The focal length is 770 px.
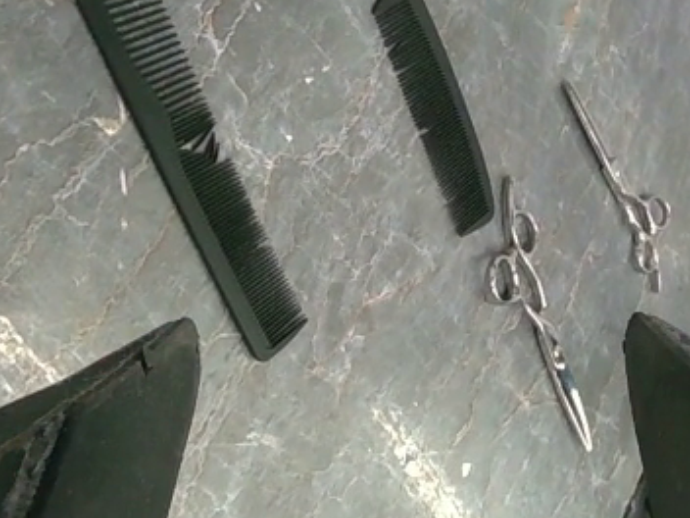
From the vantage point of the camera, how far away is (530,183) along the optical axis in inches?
15.85

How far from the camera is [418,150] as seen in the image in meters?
0.34

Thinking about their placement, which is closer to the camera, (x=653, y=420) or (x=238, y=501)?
(x=653, y=420)

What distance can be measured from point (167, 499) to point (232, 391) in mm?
139

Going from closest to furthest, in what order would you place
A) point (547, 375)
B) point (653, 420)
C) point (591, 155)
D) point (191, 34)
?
point (653, 420), point (191, 34), point (547, 375), point (591, 155)

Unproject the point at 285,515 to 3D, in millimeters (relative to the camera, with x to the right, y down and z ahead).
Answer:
(-21, 94, 288)

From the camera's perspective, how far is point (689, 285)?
0.55 m

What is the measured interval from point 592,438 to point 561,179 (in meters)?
0.15

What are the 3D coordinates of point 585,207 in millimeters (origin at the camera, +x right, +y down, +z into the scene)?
(142, -31, 443)

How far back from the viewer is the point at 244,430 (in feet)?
0.90

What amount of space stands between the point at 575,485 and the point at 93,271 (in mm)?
310

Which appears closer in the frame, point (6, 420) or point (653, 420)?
point (6, 420)

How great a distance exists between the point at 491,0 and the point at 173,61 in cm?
19.2

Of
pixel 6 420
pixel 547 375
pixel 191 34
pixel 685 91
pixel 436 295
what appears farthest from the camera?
pixel 685 91

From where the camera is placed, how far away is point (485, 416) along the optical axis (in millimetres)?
374

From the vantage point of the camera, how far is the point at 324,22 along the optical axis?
0.992 ft

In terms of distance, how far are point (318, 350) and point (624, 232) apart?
0.867 ft

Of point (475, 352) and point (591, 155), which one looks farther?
point (591, 155)

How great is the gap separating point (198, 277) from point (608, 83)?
31.7cm

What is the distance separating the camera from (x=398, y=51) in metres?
0.33

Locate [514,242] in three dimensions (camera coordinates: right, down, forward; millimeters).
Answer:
(88, -9, 391)

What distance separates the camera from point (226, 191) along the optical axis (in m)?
0.27

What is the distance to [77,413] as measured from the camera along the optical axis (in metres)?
0.10
